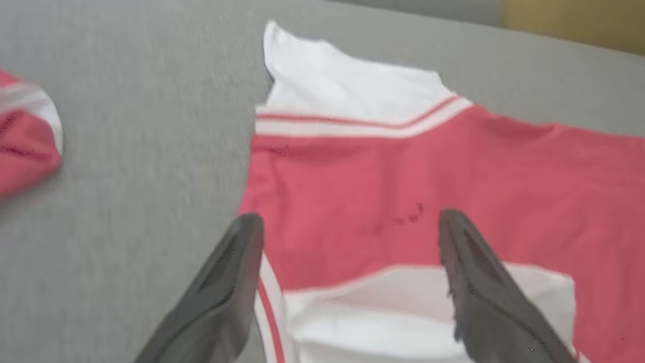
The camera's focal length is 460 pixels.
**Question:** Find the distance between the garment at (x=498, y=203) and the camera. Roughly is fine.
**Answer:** 11 inches

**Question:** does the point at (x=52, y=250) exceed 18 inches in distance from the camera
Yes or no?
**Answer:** No

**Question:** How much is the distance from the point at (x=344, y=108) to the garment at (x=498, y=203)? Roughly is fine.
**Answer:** 5 inches

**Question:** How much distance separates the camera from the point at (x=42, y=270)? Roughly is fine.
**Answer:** 8 inches

